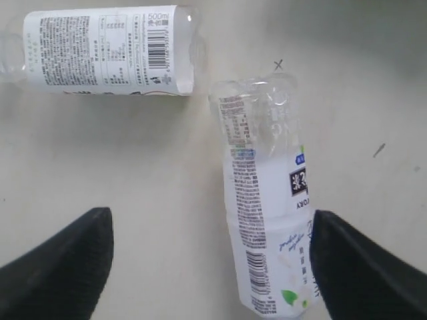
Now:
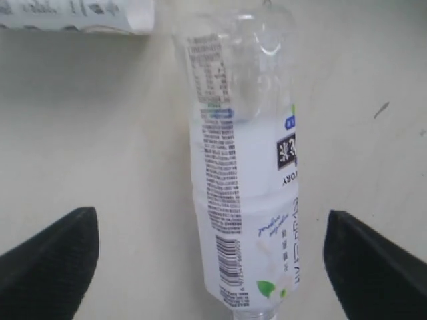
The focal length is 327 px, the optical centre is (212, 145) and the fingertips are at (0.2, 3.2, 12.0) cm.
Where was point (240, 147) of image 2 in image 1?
[261, 177]
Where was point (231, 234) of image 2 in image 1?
[258, 248]
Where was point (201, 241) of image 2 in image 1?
[235, 257]
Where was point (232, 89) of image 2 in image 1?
[253, 133]
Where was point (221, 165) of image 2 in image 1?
[247, 191]
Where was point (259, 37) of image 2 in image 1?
[271, 95]
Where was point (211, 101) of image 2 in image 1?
[238, 143]
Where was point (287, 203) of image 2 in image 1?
[302, 224]
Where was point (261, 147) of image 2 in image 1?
[278, 177]
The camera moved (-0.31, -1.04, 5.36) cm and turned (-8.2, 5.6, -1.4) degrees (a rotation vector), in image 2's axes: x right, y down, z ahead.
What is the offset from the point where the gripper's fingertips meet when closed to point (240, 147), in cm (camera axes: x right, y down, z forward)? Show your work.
Match in image 1: (261, 177)
Lens distortion: small
Without the rotation = (261, 177) rotated by (8.2, -5.6, 1.4) degrees = (228, 131)
Disparity in y = 131 − 147 = -16 px
Pixels from centre = 131 − 145 = -14 px
Depth = (focal length × move down − pixels from centre × move ahead) / disparity = (327 × (-1.04) − (-14) × 5.36) / (-16) = (-340.08 − (-75.04)) / (-16) = -265.04 / (-16) = 16.6 cm
Right of the camera = (x − centre x) × depth / focal length = (240 − 212) × 16.6 / 327 = 1.4 cm
Down from the camera = (y − centre y) × depth / focal length = (147 − 145) × 16.6 / 327 = 0.1 cm
Offset = (right, down, depth) − fingertips = (1.4, 0.1, 16.6) − (0.2, 3.2, 12.0) = (1.2, -3.1, 4.6) cm
Would closing now pinch that exact spot? no
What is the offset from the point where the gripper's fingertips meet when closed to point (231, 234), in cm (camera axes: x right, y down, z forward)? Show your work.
Match in image 1: (258, 248)
Lens distortion: small
Without the rotation = (258, 248) rotated by (8.2, -5.6, 1.4) degrees = (223, 198)
Disparity in y = 198 − 234 = -36 px
Pixels from centre = 198 − 145 = 53 px
Depth = (focal length × move down − pixels from centre × move ahead) / disparity = (327 × (-1.04) − 53 × 5.36) / (-36) = (-340.08 − 284.08) / (-36) = -624.16 / (-36) = 17.3 cm
Right of the camera = (x − centre x) × depth / focal length = (231 − 212) × 17.3 / 327 = 1.0 cm
Down from the camera = (y − centre y) × depth / focal length = (234 − 145) × 17.3 / 327 = 4.7 cm
Offset = (right, down, depth) − fingertips = (1.0, 4.7, 17.3) − (0.2, 3.2, 12.0) = (0.8, 1.5, 5.3) cm
Would closing now pinch that exact spot? no
